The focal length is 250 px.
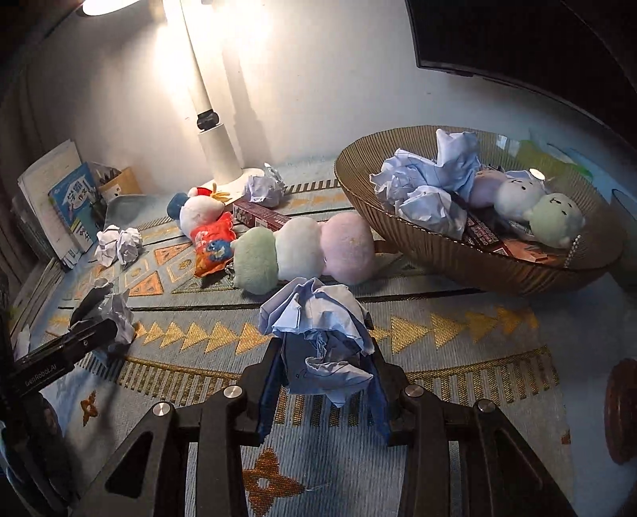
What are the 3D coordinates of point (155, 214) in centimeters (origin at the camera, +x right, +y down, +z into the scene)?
(-33.8, -13.6, 40.4)

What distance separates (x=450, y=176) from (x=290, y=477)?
210 millimetres

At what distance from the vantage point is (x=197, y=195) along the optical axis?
0.902 ft

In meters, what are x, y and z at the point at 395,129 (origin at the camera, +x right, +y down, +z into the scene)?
(0.086, -0.179, 0.239)

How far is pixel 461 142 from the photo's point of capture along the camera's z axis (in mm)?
127

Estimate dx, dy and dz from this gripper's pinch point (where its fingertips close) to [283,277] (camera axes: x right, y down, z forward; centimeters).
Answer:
(-3.0, -4.0, 5.5)

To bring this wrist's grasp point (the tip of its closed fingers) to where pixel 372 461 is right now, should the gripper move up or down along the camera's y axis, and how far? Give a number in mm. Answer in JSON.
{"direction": "down", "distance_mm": 55}

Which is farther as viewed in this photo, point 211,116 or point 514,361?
point 211,116

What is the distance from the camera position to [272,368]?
0.295ft

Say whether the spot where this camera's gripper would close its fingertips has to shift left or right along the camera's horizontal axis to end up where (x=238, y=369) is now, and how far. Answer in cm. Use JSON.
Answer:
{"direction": "left", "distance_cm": 5.7}

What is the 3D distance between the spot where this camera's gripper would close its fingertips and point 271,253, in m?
0.088

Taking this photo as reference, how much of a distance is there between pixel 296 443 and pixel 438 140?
0.209 meters

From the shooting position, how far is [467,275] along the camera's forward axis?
110 millimetres

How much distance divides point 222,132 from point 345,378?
379 millimetres

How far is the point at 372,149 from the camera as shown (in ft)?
0.756

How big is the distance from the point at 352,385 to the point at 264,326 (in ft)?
0.156

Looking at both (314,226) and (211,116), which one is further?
(211,116)

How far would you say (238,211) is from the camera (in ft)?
0.901

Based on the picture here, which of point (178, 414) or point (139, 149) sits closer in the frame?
point (178, 414)

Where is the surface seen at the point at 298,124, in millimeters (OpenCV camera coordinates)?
(-38, -263, 349)

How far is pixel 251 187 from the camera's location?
27.4cm

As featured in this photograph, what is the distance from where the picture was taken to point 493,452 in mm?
43

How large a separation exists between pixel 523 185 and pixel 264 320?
201 millimetres

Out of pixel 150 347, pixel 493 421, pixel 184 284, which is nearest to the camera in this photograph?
pixel 493 421

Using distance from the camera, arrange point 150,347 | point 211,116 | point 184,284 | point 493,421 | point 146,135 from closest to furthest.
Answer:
point 493,421, point 150,347, point 184,284, point 211,116, point 146,135

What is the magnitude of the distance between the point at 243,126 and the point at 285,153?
0.094 meters

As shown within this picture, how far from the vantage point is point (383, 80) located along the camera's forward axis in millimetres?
279
